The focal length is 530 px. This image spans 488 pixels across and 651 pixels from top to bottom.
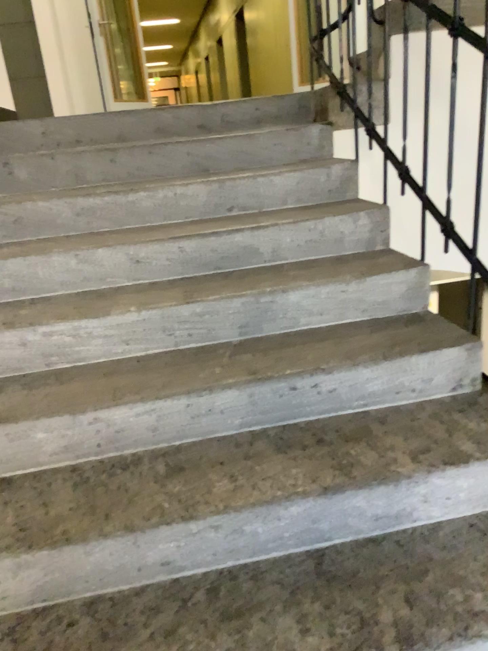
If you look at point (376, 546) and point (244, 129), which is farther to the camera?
point (244, 129)

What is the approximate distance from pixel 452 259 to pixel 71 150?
1.77 metres

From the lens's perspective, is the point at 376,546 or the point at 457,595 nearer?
the point at 457,595

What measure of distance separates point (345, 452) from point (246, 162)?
59.7 inches

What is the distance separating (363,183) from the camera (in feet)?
7.47

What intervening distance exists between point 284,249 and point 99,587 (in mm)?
1227

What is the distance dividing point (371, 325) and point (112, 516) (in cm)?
96

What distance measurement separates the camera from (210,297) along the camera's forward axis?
1666 mm

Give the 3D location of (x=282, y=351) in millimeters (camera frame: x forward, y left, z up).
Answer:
(1564, -115, -95)

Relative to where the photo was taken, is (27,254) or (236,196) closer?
(27,254)

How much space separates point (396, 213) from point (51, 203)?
162 centimetres

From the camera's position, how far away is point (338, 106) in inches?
94.9

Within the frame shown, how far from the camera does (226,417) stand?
4.71 ft

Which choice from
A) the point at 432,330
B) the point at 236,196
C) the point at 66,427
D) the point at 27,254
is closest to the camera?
the point at 66,427

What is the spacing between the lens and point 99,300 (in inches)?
68.2

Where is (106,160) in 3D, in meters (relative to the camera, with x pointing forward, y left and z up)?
(2.34, 0.60, 0.69)

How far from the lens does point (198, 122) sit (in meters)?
2.58

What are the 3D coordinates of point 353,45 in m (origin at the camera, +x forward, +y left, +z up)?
(2.23, -0.46, 1.14)

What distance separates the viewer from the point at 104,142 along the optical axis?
245 centimetres

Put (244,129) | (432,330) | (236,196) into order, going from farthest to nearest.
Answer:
(244,129)
(236,196)
(432,330)

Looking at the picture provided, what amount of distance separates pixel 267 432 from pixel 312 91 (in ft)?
5.86

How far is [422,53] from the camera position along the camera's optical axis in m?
2.36

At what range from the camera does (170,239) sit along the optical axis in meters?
1.90
